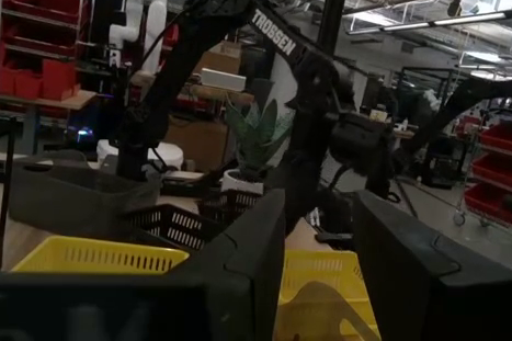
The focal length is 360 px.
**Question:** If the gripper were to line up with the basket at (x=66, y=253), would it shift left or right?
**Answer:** left

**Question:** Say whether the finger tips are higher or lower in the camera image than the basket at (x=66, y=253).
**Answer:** higher

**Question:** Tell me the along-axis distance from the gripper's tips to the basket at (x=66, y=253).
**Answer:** ~21.2 cm

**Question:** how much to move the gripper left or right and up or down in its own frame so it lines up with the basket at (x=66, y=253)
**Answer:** left: 24.9 cm; down: 17.7 cm

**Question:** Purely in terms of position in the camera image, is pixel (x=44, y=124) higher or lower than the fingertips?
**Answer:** higher

